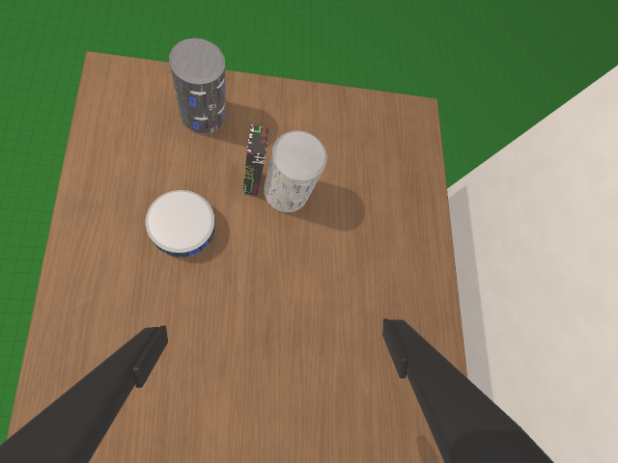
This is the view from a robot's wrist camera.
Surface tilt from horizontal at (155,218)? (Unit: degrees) 0
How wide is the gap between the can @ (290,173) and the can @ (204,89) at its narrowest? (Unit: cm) 11
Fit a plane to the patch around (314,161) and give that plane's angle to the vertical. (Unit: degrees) 90
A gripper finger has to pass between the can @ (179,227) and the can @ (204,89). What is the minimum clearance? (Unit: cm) 10
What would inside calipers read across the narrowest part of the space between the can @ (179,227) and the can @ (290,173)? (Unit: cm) 8
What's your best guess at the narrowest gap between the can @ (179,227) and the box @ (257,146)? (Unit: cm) 5
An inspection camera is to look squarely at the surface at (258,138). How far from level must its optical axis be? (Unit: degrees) 90
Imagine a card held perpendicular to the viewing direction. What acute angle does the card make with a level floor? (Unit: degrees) 20
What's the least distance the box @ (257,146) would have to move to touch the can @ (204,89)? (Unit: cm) 8
